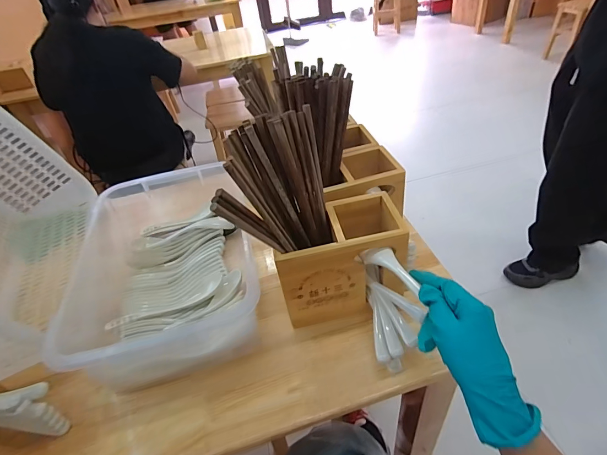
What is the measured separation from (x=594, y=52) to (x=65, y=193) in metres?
1.345

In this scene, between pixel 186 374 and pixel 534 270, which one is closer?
pixel 186 374

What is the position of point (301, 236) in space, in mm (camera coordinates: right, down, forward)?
(-2, 11, 458)

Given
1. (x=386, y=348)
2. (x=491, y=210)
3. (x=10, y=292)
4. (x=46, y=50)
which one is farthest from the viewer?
(x=491, y=210)

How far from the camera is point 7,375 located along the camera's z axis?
49.3 centimetres

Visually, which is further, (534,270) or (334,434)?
(534,270)

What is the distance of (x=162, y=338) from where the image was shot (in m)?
0.444

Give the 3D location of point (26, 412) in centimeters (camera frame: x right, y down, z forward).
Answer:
(-30.6, 20.5, 41.0)

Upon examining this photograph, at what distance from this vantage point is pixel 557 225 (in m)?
1.180

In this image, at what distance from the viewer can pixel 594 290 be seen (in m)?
1.252

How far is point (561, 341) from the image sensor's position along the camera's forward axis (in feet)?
4.209

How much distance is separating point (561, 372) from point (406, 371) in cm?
123.2

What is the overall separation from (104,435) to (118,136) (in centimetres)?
114.7

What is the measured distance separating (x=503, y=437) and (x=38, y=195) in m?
0.892

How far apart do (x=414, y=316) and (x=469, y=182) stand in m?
1.864

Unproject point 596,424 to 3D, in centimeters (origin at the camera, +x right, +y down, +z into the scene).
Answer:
(102.8, 69.0, 120.1)

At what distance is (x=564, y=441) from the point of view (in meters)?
1.257

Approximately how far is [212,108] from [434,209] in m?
1.376

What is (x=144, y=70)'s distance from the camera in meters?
1.307

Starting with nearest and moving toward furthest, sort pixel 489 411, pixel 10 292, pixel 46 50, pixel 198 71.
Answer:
pixel 489 411 < pixel 10 292 < pixel 46 50 < pixel 198 71

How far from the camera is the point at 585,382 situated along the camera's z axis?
1230 mm

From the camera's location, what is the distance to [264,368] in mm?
476

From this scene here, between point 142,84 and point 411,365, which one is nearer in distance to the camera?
point 411,365
